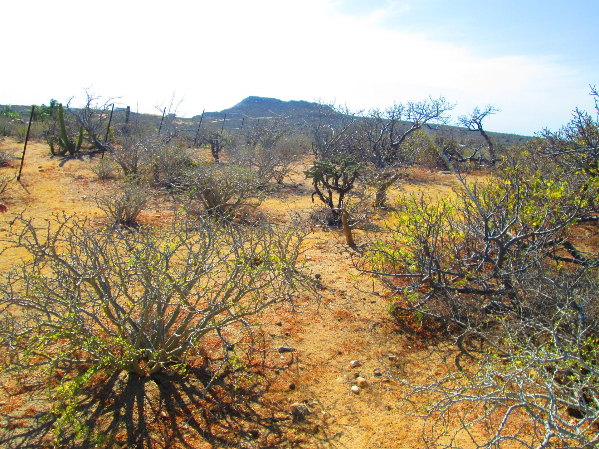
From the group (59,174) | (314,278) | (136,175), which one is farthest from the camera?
(59,174)

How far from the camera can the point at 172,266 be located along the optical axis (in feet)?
9.50

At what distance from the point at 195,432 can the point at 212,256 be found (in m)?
1.49

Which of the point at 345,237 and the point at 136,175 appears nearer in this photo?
the point at 345,237

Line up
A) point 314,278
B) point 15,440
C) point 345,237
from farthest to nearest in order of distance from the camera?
point 345,237 > point 314,278 > point 15,440

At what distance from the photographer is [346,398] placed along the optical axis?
3078mm

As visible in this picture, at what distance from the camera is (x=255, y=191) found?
852cm

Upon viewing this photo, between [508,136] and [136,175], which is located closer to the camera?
[136,175]

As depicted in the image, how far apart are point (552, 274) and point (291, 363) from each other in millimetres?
2581

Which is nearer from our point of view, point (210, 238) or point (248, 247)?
point (210, 238)

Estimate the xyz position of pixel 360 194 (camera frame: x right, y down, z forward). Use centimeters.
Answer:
(131, -64, 805)

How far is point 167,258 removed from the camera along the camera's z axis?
2758 millimetres

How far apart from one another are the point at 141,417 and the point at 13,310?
219 cm

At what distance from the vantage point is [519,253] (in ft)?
12.4

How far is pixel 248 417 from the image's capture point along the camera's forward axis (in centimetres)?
284

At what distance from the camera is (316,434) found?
2.70m

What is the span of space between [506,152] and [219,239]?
1263 cm

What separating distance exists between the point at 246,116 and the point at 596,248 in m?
15.5

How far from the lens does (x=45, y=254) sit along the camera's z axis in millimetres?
2582

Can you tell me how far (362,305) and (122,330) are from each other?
272cm

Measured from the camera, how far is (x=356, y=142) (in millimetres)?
15438

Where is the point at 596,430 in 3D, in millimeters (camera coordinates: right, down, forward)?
(2039, 1415, 2584)

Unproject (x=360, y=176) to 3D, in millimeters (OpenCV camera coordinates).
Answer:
(1617, -1271, 9922)
